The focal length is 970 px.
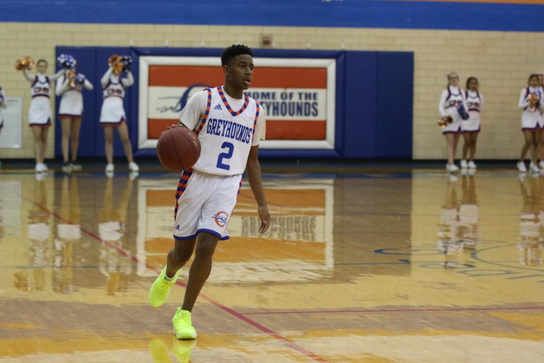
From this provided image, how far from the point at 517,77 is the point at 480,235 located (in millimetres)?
13357

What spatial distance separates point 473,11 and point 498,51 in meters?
1.15

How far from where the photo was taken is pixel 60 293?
24.2ft

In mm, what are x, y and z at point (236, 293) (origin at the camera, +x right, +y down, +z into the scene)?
(-271, 859, 7449)

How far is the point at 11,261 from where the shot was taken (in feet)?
28.8

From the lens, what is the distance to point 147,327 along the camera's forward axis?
20.7ft

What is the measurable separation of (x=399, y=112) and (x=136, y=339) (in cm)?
1773

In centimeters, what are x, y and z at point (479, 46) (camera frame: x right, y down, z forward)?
(496, -322, 2328)

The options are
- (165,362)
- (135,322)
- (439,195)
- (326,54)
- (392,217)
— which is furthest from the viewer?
(326,54)

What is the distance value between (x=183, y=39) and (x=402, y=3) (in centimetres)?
523

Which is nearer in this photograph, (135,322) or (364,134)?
(135,322)

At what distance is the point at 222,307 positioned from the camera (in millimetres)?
6961

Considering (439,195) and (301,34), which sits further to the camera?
(301,34)

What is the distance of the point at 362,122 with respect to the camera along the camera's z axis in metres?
22.8

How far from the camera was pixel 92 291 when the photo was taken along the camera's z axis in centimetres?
745

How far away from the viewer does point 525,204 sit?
14.7 meters

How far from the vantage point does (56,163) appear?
72.0ft

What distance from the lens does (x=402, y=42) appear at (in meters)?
22.9

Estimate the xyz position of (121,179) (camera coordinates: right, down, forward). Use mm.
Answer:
(-2756, -28, 17766)

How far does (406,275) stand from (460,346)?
2.50 metres

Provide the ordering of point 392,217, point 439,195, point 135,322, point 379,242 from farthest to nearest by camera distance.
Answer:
point 439,195 → point 392,217 → point 379,242 → point 135,322

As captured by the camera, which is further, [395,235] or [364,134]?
[364,134]

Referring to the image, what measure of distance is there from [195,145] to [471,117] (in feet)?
52.6
